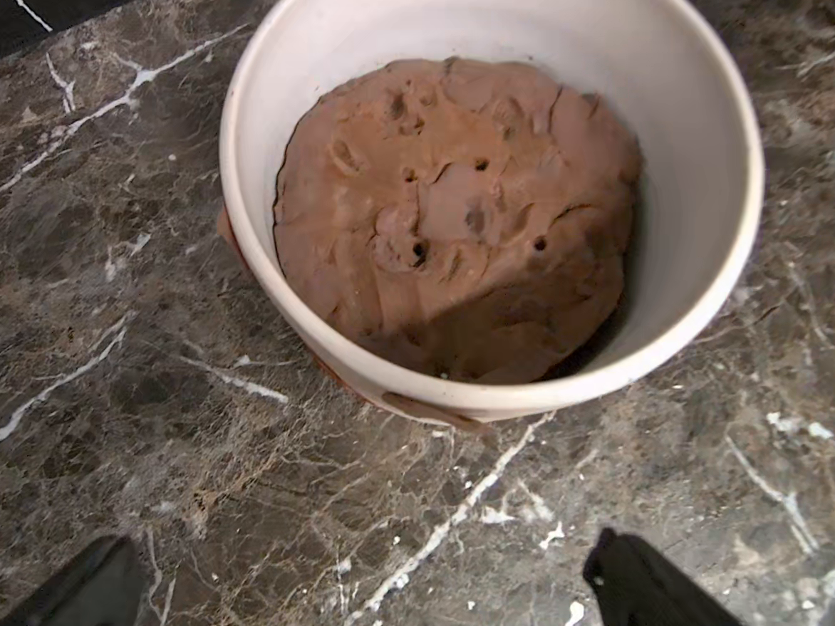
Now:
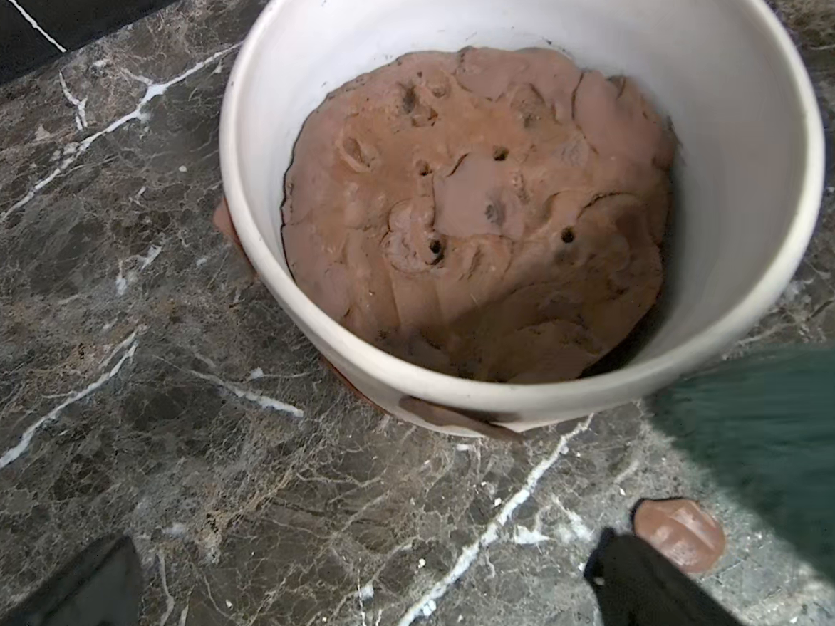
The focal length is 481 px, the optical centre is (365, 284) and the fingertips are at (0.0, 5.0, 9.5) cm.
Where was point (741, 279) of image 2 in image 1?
[690, 289]
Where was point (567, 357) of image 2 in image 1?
[535, 356]
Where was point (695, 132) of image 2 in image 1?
[658, 151]
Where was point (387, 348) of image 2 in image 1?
[371, 345]
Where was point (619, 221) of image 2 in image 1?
[586, 231]
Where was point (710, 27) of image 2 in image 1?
[673, 56]
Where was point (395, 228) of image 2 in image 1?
[381, 231]
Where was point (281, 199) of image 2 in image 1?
[273, 198]
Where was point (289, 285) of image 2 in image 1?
[281, 284]
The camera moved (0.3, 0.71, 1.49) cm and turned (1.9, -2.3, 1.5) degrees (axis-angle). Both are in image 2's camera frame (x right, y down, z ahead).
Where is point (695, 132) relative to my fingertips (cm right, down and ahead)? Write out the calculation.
In image 1: (658, 151)
Lens distortion: small
With the camera's turn undone = (658, 151) rotated by (-1.9, 2.3, -1.5) degrees = (679, 157)
Shift in y = 157 − 132 = 25 px
Pixels from centre = 157 − 284 = -127 px
Depth = (focal length × move down − pixels from centre × move ahead) ÷ shift = (481 × 0.71 − (-127) × 1.49) ÷ 25 = (341.51 − (-189.23)) ÷ 25 = 530.74 ÷ 25 = 21.2 cm
Right of the camera ≈ 14.6 cm
Down from the camera ≈ -6.3 cm
From the fingertips = (right, down, depth) − fingertips = (14.6, -6.3, 21.2) − (0.0, 5.0, 9.5) = (14.6, -11.3, 11.7) cm
If I closed now, would that point be between the fingertips? no
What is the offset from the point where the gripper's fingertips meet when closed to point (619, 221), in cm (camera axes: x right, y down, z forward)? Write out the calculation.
In image 1: (586, 231)
Lens distortion: small
With the camera's turn undone = (586, 231) rotated by (-1.9, 2.3, -1.5) degrees = (608, 240)
Shift in y = 240 − 221 = 19 px
Pixels from centre = 240 − 284 = -44 px
Depth = (focal length × move down − pixels from centre × move ahead) ÷ shift = (481 × 0.71 − (-44) × 1.49) ÷ 19 = (341.51 − (-65.56)) ÷ 19 = 407.07 ÷ 19 = 21.4 cm
Right of the camera ≈ 11.3 cm
Down from the camera ≈ -2.6 cm
From the fingertips = (right, down, depth) − fingertips = (11.3, -2.6, 21.4) − (0.0, 5.0, 9.5) = (11.3, -7.6, 11.9) cm
If I closed now, would that point be between the fingertips? no
